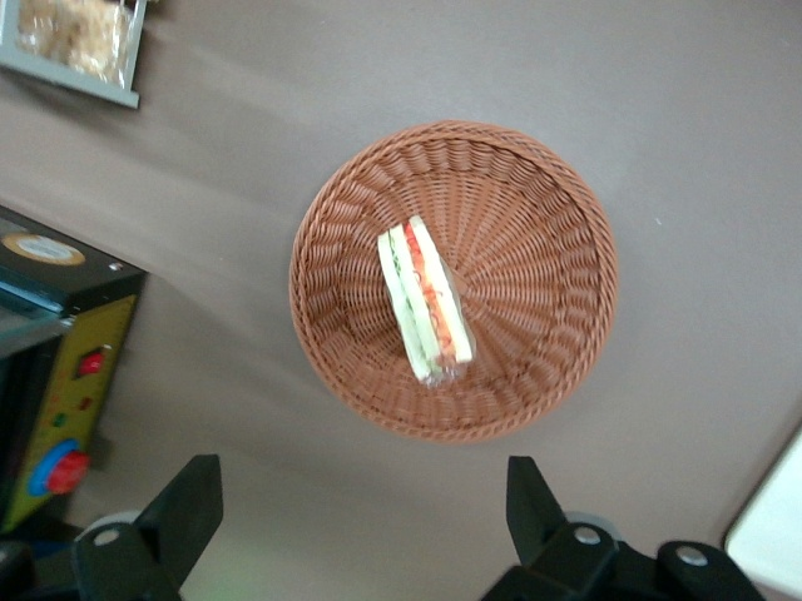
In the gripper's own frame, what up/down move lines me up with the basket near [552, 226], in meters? up: 0.078
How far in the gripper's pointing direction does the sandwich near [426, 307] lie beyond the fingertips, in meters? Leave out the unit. 0.239
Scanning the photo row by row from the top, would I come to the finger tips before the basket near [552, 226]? no
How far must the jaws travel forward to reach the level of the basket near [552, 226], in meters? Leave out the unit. 0.314
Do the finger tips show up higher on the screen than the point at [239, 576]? yes
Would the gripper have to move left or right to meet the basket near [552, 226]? right
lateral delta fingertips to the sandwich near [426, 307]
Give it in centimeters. right: 3.2
